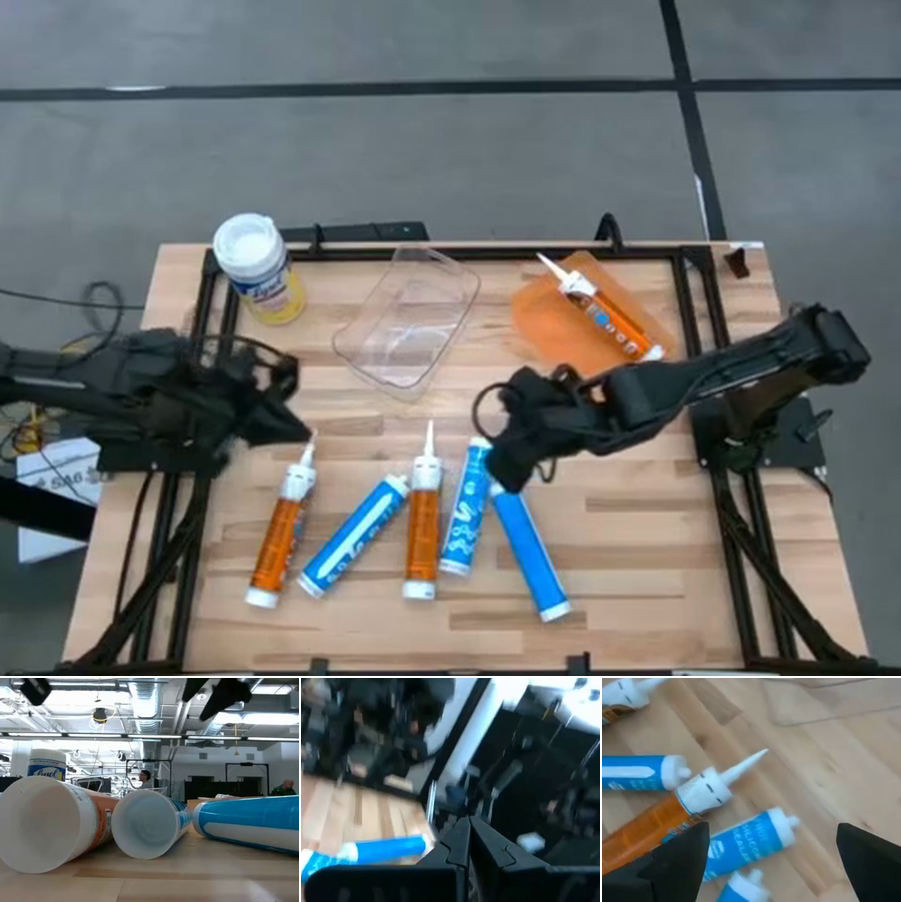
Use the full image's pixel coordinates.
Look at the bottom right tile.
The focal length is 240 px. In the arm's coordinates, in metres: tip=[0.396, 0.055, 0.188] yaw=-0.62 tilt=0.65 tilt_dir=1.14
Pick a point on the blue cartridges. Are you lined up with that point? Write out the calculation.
Blue cartridges: at (746, 839)
Spot straight below the gripper: (781, 846)
Gap right in the image ≈ -0.037 m
Gap up in the image ≈ 0.008 m
Image right, in the arm's axes = (cos(yaw), sin(yaw)) = (cos(-0.62), sin(-0.62)) = (0.814, -0.581)
Image up, in the arm's axes = (-sin(yaw), cos(yaw)) = (0.581, 0.814)
Move = gap right × image right + gap up × image up = -0.037 × (0.814, -0.581) + 0.008 × (0.581, 0.814) = (-0.025, 0.028) m
Target = tip + move = (0.396, 0.055) + (-0.025, 0.028) = (0.371, 0.083) m
Length of the move = √((-0.025)² + 0.028²) = 0.038 m
Lined up (within 0.02 m)? 0.038 ≥ 0.02, so no
